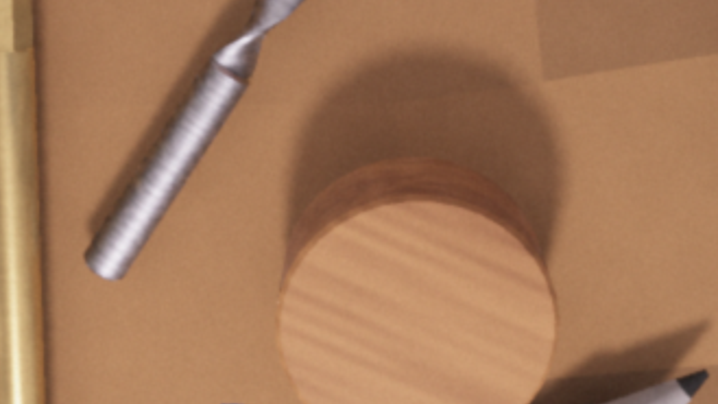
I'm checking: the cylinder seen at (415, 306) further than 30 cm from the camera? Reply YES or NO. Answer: NO.
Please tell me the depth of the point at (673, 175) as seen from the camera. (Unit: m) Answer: It's 0.206 m away.
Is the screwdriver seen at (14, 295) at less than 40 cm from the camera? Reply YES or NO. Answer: YES.
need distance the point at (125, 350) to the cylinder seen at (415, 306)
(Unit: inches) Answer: 2.1 in
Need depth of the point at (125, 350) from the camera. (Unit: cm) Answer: 21.6 cm from the camera.
